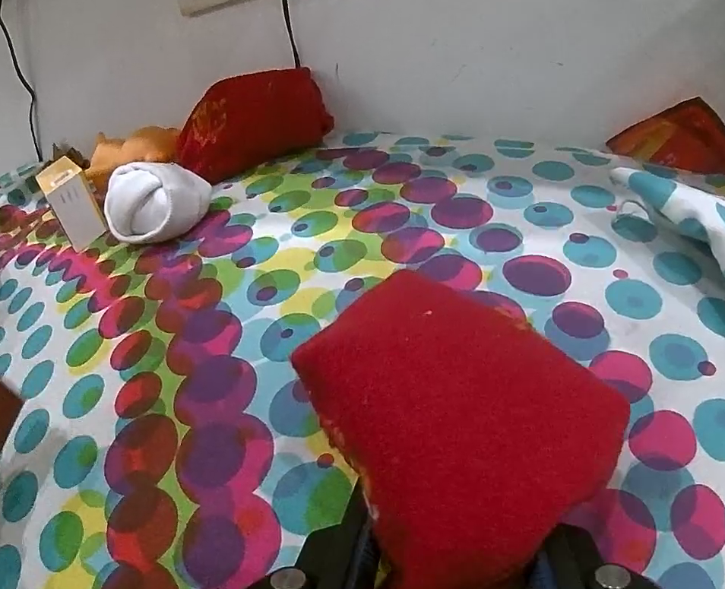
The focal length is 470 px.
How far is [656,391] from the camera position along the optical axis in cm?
13.0

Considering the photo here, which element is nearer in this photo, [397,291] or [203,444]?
[397,291]

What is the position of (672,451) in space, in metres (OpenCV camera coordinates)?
(0.092, 0.045, 0.112)

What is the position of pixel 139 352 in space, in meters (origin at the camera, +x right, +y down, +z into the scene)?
(-0.100, 0.021, 0.190)

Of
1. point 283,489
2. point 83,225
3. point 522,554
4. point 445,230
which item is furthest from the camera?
point 83,225

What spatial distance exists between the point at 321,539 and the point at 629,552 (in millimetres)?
81

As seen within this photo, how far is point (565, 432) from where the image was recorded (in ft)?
0.28

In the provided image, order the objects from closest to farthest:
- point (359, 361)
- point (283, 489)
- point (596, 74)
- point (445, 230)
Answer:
point (359, 361) < point (283, 489) < point (445, 230) < point (596, 74)

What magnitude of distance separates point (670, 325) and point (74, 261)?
33.5 centimetres

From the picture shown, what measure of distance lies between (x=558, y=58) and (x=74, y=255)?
1.082 ft

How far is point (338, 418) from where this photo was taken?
95 millimetres

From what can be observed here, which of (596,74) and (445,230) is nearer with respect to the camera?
(445,230)

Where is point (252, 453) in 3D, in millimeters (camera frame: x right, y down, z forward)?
(-37, 49, 142)

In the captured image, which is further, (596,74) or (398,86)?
(398,86)

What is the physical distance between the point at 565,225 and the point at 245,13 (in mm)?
261

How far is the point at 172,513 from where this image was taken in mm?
130

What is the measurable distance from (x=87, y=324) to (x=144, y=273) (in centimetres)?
4.2

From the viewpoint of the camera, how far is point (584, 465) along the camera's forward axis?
0.261ft

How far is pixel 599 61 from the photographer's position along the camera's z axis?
0.754 ft

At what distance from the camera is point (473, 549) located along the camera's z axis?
0.07m

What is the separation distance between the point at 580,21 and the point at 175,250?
262 millimetres

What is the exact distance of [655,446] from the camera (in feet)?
0.38

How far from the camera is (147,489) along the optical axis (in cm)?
13.8
